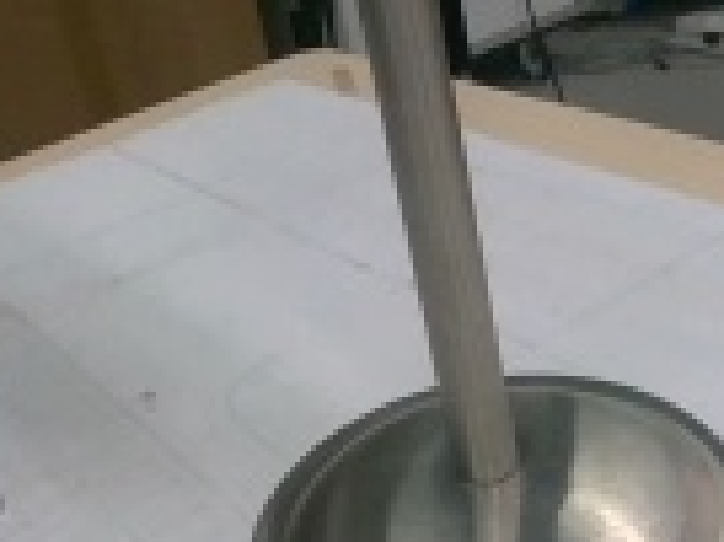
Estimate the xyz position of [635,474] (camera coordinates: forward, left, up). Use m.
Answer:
(0.342, -0.081, -0.060)

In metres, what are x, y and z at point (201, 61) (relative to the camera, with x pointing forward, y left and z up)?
(2.224, 0.304, 0.398)

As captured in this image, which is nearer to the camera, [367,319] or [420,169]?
[420,169]

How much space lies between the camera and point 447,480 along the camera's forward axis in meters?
0.354

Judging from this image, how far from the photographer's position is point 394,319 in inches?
18.48

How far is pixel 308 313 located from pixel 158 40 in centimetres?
177.0

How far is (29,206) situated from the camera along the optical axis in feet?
2.180

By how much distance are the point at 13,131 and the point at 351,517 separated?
1825mm

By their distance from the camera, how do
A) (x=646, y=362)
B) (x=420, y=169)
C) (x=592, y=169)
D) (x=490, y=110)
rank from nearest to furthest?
(x=420, y=169), (x=646, y=362), (x=592, y=169), (x=490, y=110)

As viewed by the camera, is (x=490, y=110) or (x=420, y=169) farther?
(x=490, y=110)

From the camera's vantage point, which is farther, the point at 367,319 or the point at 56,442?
the point at 367,319

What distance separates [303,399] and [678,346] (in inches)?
5.36

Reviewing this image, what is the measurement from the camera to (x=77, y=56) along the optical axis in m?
2.078

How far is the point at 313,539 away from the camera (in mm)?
347

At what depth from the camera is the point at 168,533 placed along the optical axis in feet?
1.220

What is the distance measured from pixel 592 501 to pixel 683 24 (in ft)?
8.807

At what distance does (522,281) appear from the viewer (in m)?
0.477

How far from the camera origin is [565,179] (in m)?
0.559

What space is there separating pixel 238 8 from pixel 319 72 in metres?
1.502

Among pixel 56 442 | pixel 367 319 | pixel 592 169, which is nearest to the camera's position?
pixel 56 442

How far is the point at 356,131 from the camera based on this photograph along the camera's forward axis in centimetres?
67.5

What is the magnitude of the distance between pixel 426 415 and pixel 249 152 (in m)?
0.320

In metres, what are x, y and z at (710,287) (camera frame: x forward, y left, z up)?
(0.445, -0.134, -0.006)
